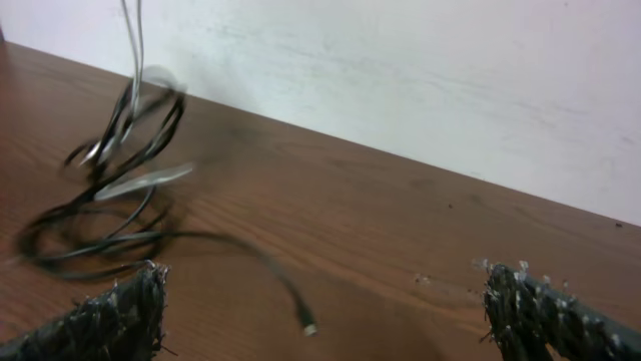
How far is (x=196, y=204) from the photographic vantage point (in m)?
0.388

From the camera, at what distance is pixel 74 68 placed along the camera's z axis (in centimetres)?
71.2

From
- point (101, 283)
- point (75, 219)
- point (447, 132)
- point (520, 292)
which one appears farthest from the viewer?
point (447, 132)

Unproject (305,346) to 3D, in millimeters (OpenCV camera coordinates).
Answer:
(-9, 134, 258)

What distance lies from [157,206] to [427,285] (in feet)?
1.018

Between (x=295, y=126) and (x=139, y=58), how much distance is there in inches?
14.56

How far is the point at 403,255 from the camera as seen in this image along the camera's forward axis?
0.372 m

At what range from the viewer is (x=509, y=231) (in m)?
0.454

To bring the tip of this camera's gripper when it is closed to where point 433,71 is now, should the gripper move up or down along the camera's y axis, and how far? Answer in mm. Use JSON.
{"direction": "up", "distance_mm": 204}

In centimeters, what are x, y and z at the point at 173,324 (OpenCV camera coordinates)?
(-11.4, 11.5, 25.5)

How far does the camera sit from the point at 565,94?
468 millimetres

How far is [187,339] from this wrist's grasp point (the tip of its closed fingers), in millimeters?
202

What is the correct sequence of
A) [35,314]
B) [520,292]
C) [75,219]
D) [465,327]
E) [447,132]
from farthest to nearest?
[447,132]
[75,219]
[465,327]
[35,314]
[520,292]

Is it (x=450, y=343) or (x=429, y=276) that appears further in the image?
(x=429, y=276)

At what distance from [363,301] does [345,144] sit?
349 millimetres

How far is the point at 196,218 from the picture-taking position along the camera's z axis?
366mm

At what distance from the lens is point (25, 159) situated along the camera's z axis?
1.323ft

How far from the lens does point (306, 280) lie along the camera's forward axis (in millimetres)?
318

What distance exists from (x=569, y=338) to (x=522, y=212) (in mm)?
520

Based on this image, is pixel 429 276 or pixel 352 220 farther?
pixel 352 220

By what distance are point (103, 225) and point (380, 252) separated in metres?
0.297

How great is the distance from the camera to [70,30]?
713mm

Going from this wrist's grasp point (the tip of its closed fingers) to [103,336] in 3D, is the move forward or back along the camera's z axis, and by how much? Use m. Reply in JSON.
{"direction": "back", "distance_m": 0.023}

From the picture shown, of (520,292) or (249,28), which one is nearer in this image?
(520,292)

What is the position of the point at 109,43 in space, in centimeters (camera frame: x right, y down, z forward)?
(-44.6, -29.1, 69.1)

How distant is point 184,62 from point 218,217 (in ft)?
1.368

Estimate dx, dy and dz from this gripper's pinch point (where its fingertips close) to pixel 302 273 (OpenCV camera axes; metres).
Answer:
(-0.014, 0.059, 0.230)
